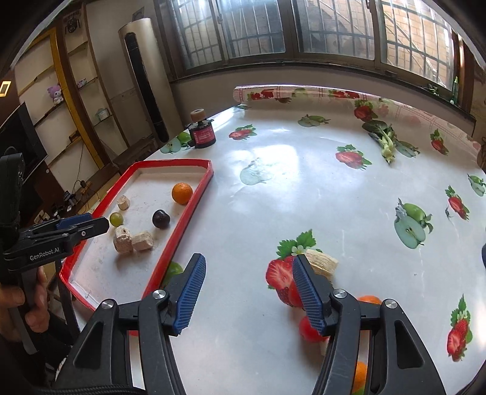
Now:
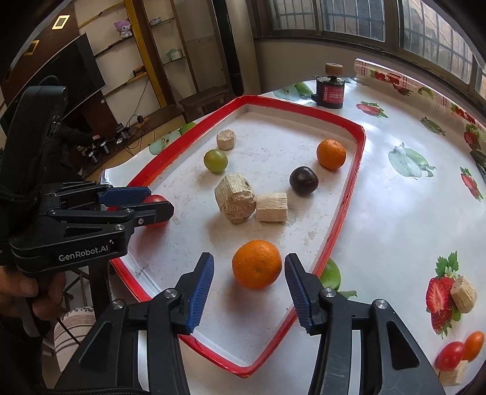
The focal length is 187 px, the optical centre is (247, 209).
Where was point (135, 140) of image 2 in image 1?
[83, 206]
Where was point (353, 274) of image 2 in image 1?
hidden
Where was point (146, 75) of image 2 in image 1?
[81, 139]
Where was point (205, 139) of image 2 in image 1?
[113, 205]
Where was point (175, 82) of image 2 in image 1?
[107, 142]
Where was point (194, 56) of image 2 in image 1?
[119, 112]
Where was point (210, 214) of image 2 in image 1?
[116, 254]
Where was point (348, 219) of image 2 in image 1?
[191, 235]
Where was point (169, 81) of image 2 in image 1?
[101, 142]
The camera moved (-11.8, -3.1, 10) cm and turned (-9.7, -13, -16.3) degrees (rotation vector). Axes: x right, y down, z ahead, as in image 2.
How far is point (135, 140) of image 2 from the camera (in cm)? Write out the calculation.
Match in image 1: (83, 206)
Lens distortion: too large to triangulate
Estimated depth ≈ 134.2 cm
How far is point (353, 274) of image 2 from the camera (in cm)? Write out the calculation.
Match in image 1: hidden, so can't triangulate
Estimated depth ≈ 13.1 cm
